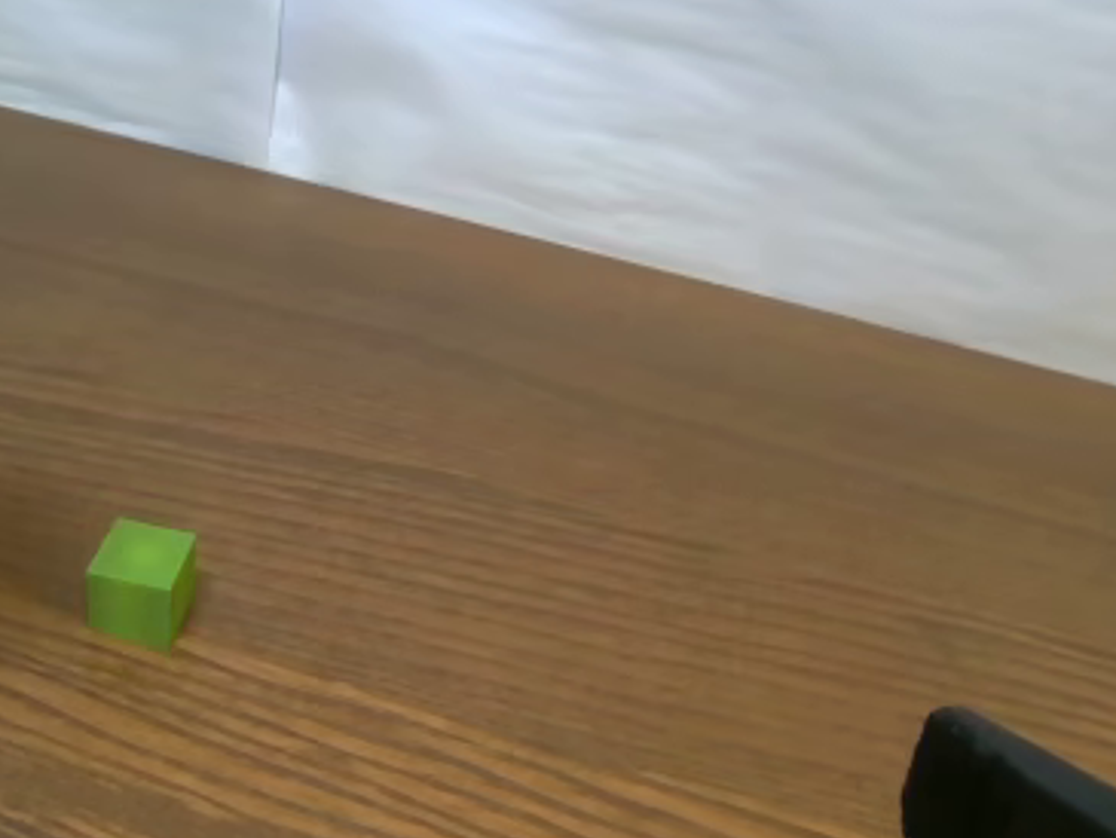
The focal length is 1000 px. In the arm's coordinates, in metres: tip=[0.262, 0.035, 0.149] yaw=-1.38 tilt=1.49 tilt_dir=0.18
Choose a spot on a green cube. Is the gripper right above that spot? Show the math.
Green cube: pixel (139, 579)
Where the gripper would land: below the picture
Offset right in the picture ≈ -0.066 m
Offset up in the picture ≈ 0.166 m
Picture right, in the arm's axes = (cos(yaw), sin(yaw)) = (cos(-1.38), sin(-1.38)) = (0.190, -0.982)
Picture up, in the arm's axes = (-sin(yaw), cos(yaw)) = (0.982, 0.190)
Move = offset right × picture right + offset up × picture up = -0.066 × (0.190, -0.982) + 0.166 × (0.982, 0.190) = (0.150, 0.096) m
Goal = tip + move = (0.262, 0.035) + (0.150, 0.096) = (0.412, 0.131) m
Distance to move = √(0.150² + 0.096²) = 0.178 m
Lined up (within 0.02 m)? 0.178 ≥ 0.02, so no
